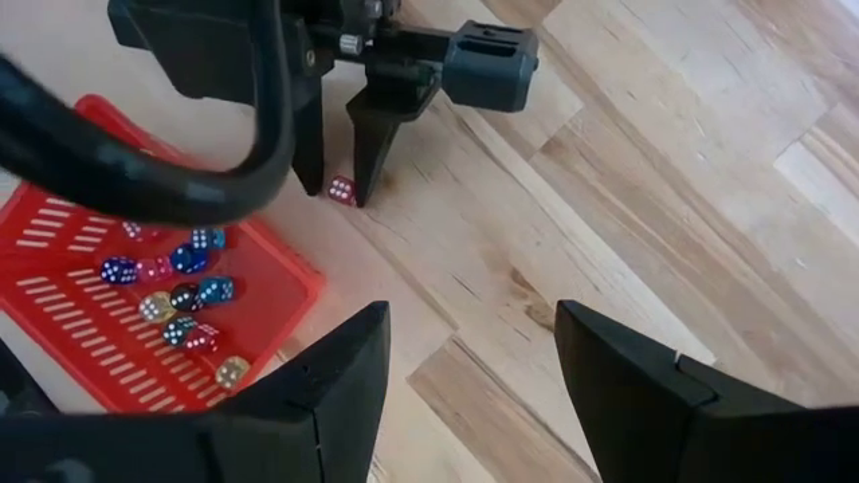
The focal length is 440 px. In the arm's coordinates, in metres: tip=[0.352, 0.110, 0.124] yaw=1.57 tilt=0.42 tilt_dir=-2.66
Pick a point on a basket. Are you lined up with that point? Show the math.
Basket: at (141, 376)
Going straight down, the gripper lands at: (506, 276)
Error right in the picture ~ -0.187 m
Error up in the picture ~ -0.053 m
Picture right, in the arm's axes = (cos(yaw), sin(yaw)) = (cos(1.57), sin(1.57)) = (0.001, 1.000)
Picture up, in the arm's axes = (-sin(yaw), cos(yaw)) = (-1.000, 0.001)
Move = error right * picture right + error up * picture up = -0.187 * (0.001, 1.000) + (-0.053) * (-1.000, 0.001) = (0.053, -0.187) m
Target = tip + move = (0.352, 0.110) + (0.053, -0.187) = (0.405, -0.077) m
Length of the move = sqrt(0.053**2 + (-0.187)**2) = 0.194 m
Lined up (within 0.02 m)? 0.194 >= 0.02, so no
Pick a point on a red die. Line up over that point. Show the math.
Red die: at (341, 192)
Going straight down, the gripper lands at: (506, 276)
Error right in the picture ~ -0.092 m
Error up in the picture ~ 0.046 m
Picture right, in the arm's axes = (cos(yaw), sin(yaw)) = (cos(1.57), sin(1.57)) = (0.001, 1.000)
Picture up, in the arm's axes = (-sin(yaw), cos(yaw)) = (-1.000, 0.001)
Move = error right * picture right + error up * picture up = -0.092 * (0.001, 1.000) + 0.046 * (-1.000, 0.001) = (-0.046, -0.092) m
Target = tip + move = (0.352, 0.110) + (-0.046, -0.092) = (0.306, 0.018) m
Length of the move = sqrt((-0.046)**2 + (-0.092)**2) = 0.103 m
Lined up before the move (within 0.02 m)? 0.103 >= 0.02, so no
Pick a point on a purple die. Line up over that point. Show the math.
Purple die: at (189, 259)
Going straight down, the gripper lands at: (506, 276)
Error right in the picture ~ -0.177 m
Error up in the picture ~ 0.008 m
Picture right, in the arm's axes = (cos(yaw), sin(yaw)) = (cos(1.57), sin(1.57)) = (0.001, 1.000)
Picture up, in the arm's axes = (-sin(yaw), cos(yaw)) = (-1.000, 0.001)
Move = error right * picture right + error up * picture up = -0.177 * (0.001, 1.000) + 0.008 * (-1.000, 0.001) = (-0.008, -0.177) m
Target = tip + move = (0.352, 0.110) + (-0.008, -0.177) = (0.344, -0.067) m
Length of the move = sqrt((-0.008)**2 + (-0.177)**2) = 0.177 m
Lined up before the move (within 0.02 m)? 0.177 >= 0.02, so no
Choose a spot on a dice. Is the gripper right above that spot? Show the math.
Dice: at (216, 286)
Going straight down, the gripper lands at: (506, 276)
Error right in the picture ~ -0.161 m
Error up in the picture ~ -0.007 m
Picture right, in the arm's axes = (cos(yaw), sin(yaw)) = (cos(1.57), sin(1.57)) = (0.001, 1.000)
Picture up, in the arm's axes = (-sin(yaw), cos(yaw)) = (-1.000, 0.001)
Move = error right * picture right + error up * picture up = -0.161 * (0.001, 1.000) + (-0.007) * (-1.000, 0.001) = (0.007, -0.161) m
Target = tip + move = (0.352, 0.110) + (0.007, -0.161) = (0.359, -0.051) m
Length of the move = sqrt(0.007**2 + (-0.161)**2) = 0.161 m
Lined up (within 0.02 m)? 0.161 >= 0.02, so no
